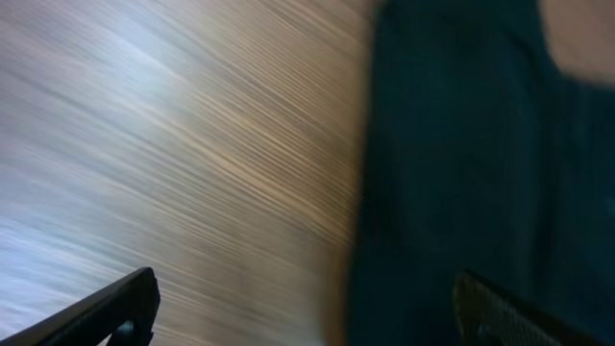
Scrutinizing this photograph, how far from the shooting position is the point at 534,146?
0.770 feet

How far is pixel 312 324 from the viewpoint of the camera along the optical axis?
209 mm

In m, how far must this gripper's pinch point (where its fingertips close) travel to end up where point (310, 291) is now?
0.12

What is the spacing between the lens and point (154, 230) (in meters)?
0.18

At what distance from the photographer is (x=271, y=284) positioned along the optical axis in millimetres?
199

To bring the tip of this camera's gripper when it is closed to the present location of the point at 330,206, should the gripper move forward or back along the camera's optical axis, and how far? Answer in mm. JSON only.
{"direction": "forward", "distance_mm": 107}

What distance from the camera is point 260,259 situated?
0.20 metres

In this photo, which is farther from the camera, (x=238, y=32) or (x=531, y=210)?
(x=531, y=210)

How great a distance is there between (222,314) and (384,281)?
0.11 meters

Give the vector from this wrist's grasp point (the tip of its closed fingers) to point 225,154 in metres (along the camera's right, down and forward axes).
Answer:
(-0.048, -0.045, 0.089)

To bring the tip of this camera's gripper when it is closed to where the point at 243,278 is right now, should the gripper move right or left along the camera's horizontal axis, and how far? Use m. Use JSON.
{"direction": "left", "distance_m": 0.039}

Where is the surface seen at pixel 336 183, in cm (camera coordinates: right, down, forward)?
(1.8, 0.6, 20.2)

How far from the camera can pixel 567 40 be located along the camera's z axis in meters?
0.23

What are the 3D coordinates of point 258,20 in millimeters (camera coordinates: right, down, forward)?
(-29, -89, 180)

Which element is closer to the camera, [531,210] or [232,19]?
[232,19]

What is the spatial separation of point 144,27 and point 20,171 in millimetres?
100

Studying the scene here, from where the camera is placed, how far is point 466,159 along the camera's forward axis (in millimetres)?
221

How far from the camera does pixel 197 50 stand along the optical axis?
0.574ft

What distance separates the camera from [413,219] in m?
0.22

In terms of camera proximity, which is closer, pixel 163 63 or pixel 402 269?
pixel 163 63

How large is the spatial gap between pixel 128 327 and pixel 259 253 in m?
0.12

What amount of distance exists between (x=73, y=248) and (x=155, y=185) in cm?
5.6

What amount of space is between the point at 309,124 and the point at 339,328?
0.14m

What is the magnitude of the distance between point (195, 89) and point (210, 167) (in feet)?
0.15

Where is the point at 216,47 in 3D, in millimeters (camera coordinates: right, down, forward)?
(-52, -72, 177)
